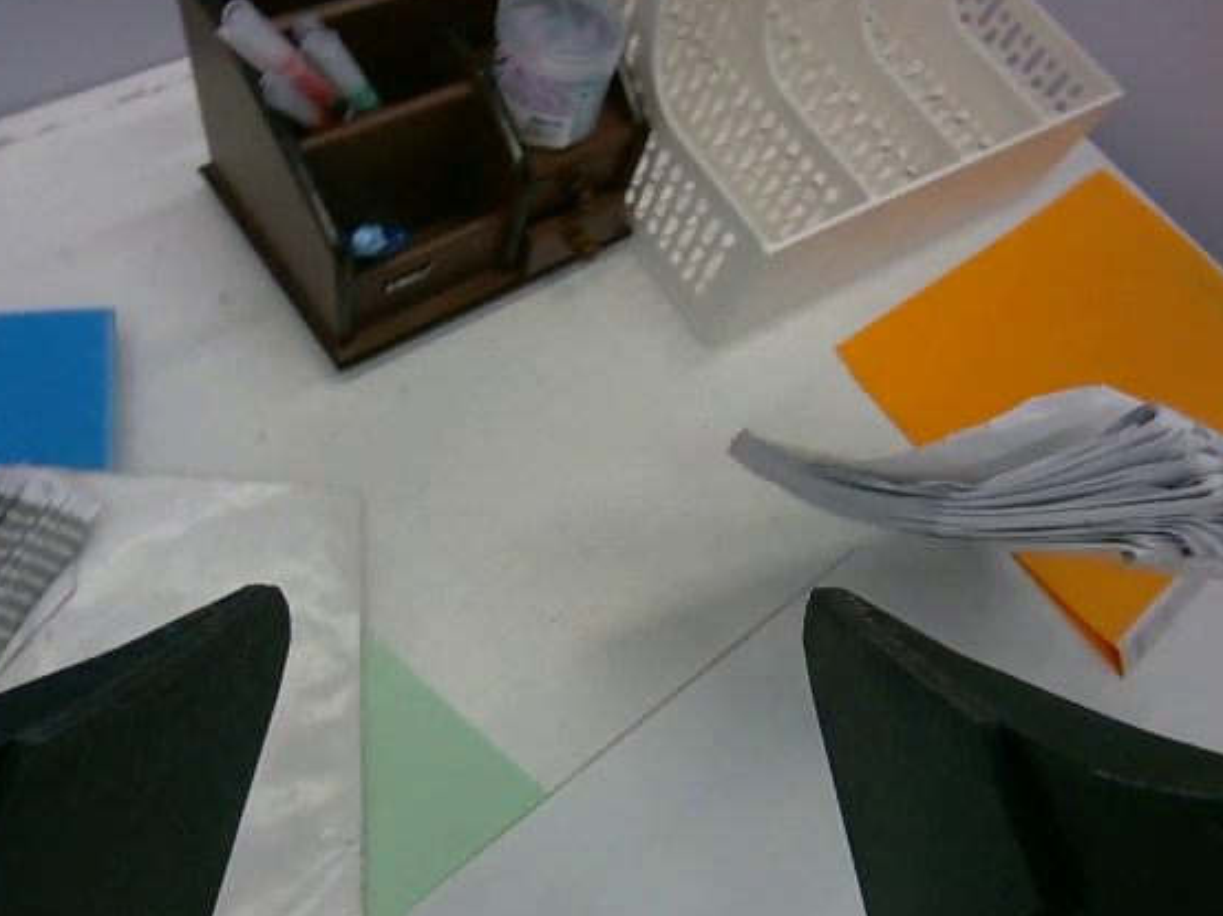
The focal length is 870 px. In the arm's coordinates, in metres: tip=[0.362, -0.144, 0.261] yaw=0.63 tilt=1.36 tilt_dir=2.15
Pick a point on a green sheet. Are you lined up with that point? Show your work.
Green sheet: pixel (442, 791)
Going straight down, the gripper lands at: (444, 809)
Error right in the picture ≈ -0.001 m
Error up in the picture ≈ 0.008 m
Picture right, in the arm's axes = (cos(yaw), sin(yaw)) = (cos(0.63), sin(0.63)) = (0.808, 0.589)
Picture up, in the arm's axes = (-sin(yaw), cos(yaw)) = (-0.589, 0.808)
Move = error right * picture right + error up * picture up = -0.001 * (0.808, 0.589) + 0.008 * (-0.589, 0.808) = (-0.006, 0.006) m
New position = tip + move = (0.362, -0.144) + (-0.006, 0.006) = (0.356, -0.138) m
Length of the move = sqrt((-0.006)^2 + 0.006^2) = 0.008 m
Lined up (within 0.02 m)? 0.008 < 0.02, so yes
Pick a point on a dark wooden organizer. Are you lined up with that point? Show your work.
Dark wooden organizer: pixel (495, 210)
Going straight down, the gripper lands at: (444, 809)
Error right in the picture ≈ 0.002 m
Error up in the picture ≈ 0.284 m
Picture right, in the arm's axes = (cos(yaw), sin(yaw)) = (cos(0.63), sin(0.63)) = (0.808, 0.589)
Picture up, in the arm's axes = (-sin(yaw), cos(yaw)) = (-0.589, 0.808)
Move = error right * picture right + error up * picture up = 0.002 * (0.808, 0.589) + 0.284 * (-0.589, 0.808) = (-0.166, 0.231) m
New position = tip + move = (0.362, -0.144) + (-0.166, 0.231) = (0.196, 0.087) m
Length of the move = sqrt((-0.166)^2 + 0.231^2) = 0.284 m
Lined up (within 0.02 m)? 0.284 >= 0.02, so no
